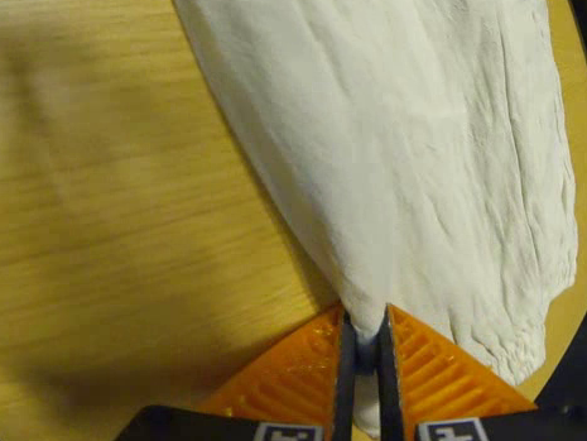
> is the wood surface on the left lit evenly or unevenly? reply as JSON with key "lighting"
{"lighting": "unevenly"}
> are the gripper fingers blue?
No, they're orange with dark inner edges.
> Find the depth of the table @ <24, 120>. Give it in mm. A rough figure will do.
81 millimeters
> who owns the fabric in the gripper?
I can't tell who owns it from the photo.
> Can you estimate how far point <66, 247> is from the table @ <24, 120>? Give it in mm. A rough figure will do.
36 millimeters
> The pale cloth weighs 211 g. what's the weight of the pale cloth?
211 g
> farther from camera: point <245, 320> or point <116, 44>?
point <245, 320>
